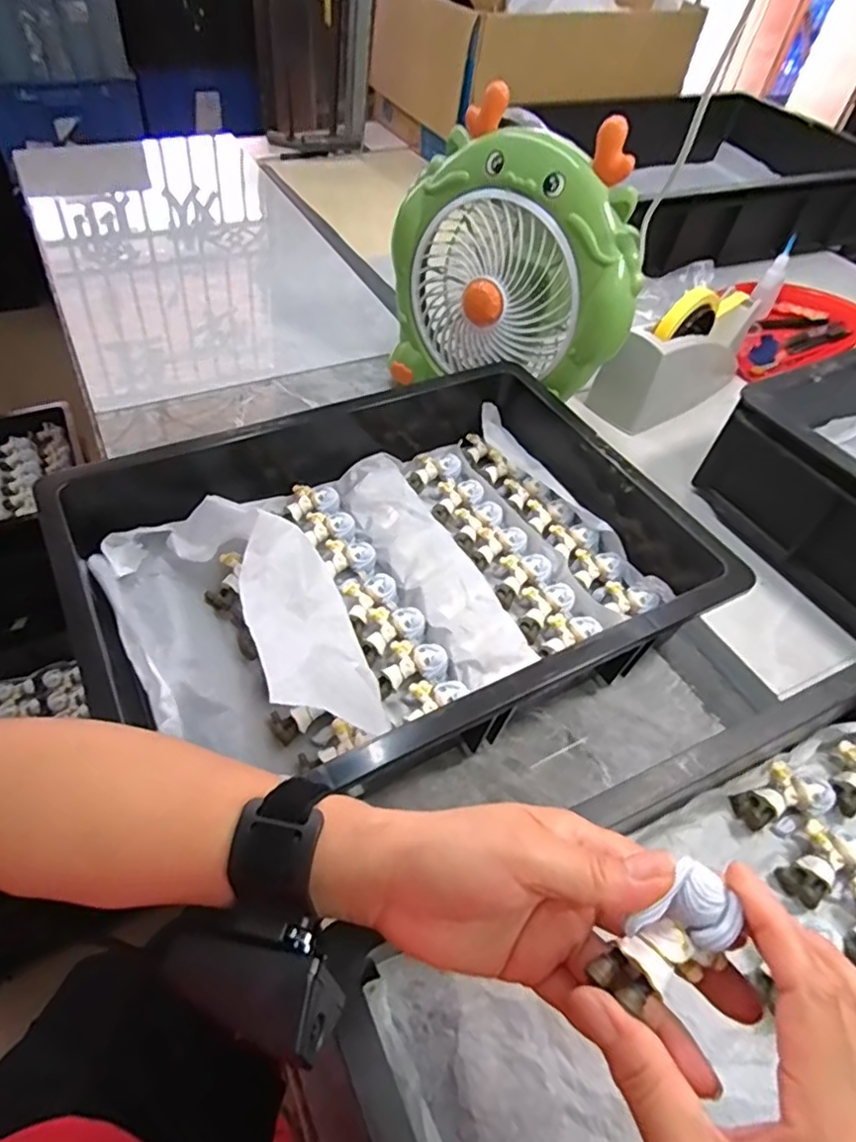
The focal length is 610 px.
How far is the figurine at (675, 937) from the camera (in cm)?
23.2
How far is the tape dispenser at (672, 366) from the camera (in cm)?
68.3
